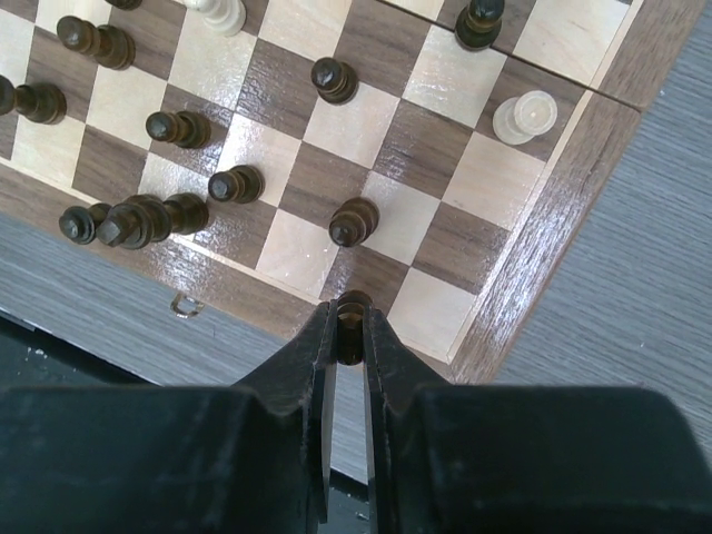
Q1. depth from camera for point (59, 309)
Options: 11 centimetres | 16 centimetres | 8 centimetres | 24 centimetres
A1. 24 centimetres

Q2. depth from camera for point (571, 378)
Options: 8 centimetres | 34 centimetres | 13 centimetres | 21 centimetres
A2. 21 centimetres

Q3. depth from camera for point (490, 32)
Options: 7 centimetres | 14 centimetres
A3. 14 centimetres

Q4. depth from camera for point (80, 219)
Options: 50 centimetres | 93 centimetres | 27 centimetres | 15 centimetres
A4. 15 centimetres

